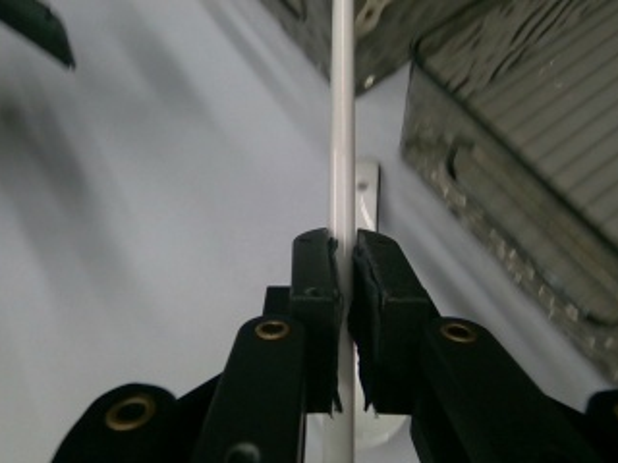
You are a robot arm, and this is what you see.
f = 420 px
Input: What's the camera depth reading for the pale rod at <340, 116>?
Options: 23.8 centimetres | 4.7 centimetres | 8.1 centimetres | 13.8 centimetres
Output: 13.8 centimetres
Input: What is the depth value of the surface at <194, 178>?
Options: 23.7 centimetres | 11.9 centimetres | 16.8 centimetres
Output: 23.7 centimetres
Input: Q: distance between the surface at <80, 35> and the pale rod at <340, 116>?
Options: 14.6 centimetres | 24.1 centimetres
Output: 24.1 centimetres
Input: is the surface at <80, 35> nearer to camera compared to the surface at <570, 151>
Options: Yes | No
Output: No
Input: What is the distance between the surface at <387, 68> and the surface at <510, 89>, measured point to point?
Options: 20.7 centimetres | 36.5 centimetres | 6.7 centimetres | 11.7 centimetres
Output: 6.7 centimetres
